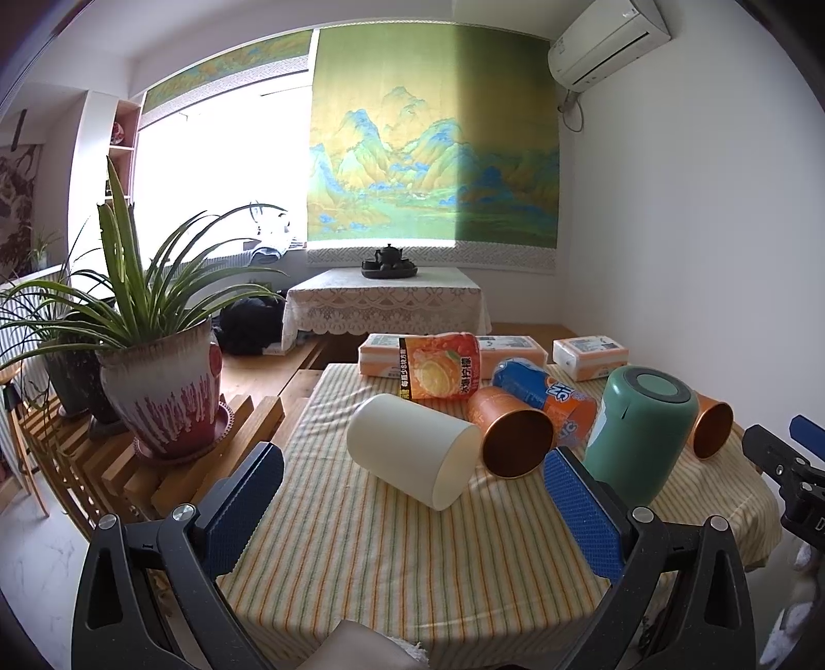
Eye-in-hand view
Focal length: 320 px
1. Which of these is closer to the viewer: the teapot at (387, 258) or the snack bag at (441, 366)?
The snack bag is nearer the lens.
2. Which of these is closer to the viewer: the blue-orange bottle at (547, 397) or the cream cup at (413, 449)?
The cream cup is nearer the lens.
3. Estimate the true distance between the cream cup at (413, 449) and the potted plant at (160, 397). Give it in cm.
About 25 cm apart.
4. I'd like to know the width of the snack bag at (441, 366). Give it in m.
That'd be about 0.09 m.
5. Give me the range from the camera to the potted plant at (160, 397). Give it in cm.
It's about 23 cm away.
